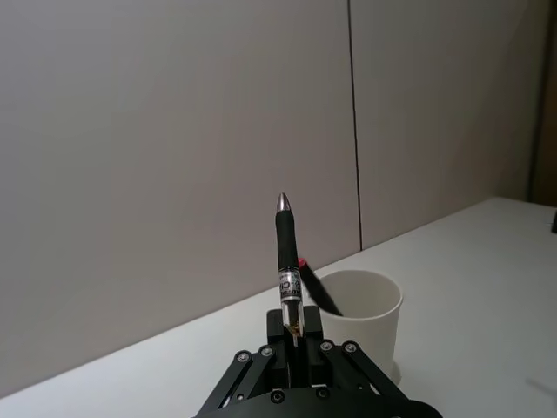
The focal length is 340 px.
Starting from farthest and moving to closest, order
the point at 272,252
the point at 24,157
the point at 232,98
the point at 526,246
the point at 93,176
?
the point at 526,246
the point at 272,252
the point at 232,98
the point at 93,176
the point at 24,157

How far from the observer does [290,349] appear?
157 millimetres

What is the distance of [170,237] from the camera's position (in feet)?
1.491

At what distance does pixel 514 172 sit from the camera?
0.844 meters

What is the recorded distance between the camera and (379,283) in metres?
0.350

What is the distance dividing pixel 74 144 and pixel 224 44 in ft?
0.709

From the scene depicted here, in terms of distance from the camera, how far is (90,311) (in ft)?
1.383

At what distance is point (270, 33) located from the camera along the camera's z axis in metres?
0.464

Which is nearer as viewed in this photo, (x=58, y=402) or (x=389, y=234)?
(x=58, y=402)

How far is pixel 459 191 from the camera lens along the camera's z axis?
0.749m

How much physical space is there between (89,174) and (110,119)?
0.067 m

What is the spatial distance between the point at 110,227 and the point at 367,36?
1.554 feet

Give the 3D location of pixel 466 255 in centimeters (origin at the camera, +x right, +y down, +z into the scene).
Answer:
(32.5, 9.0, 59.1)

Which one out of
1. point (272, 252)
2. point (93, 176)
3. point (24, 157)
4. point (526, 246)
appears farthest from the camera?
point (526, 246)

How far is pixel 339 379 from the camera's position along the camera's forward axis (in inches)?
5.49

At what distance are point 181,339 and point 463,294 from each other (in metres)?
0.400

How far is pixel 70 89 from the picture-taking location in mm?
362

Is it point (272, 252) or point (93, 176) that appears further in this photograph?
point (272, 252)

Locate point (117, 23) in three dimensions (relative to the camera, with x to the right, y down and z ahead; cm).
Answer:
(-17.8, -19.7, 37.2)

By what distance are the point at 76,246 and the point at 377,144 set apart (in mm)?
483

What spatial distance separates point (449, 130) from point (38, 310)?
739mm

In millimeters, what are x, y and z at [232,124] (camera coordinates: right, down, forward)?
(-64, -108, 465)

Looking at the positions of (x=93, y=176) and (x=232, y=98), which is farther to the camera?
(x=232, y=98)
